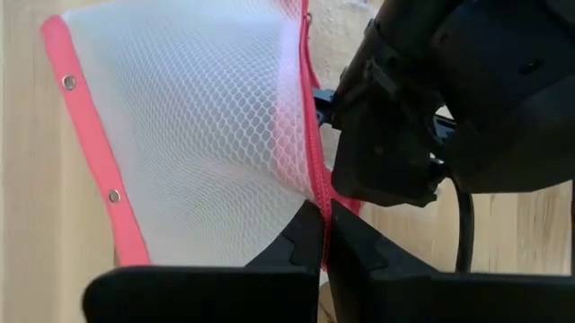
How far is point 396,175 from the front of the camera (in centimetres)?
17.4

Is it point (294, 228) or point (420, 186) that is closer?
point (294, 228)

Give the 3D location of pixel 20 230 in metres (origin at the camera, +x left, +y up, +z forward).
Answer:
(0.241, -0.059, 0.257)

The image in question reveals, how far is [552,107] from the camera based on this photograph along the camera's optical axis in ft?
0.34

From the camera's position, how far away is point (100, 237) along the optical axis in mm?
272

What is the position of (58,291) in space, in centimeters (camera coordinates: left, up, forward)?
(21.2, -11.6, 26.3)

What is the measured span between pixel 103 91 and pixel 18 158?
0.10m

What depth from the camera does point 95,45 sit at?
251 mm

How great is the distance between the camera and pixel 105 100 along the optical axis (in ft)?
0.84

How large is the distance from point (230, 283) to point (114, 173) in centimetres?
27.8

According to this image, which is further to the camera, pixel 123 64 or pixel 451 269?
pixel 451 269

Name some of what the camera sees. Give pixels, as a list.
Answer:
- mesh pouch (194, 143)

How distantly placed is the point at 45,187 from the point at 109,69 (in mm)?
123

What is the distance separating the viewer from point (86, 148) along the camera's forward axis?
10.52 inches

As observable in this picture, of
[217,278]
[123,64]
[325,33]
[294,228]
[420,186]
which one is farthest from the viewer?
[325,33]

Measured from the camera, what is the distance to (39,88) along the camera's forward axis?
0.26m

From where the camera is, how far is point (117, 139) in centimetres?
25.9

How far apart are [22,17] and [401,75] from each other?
32.9 centimetres
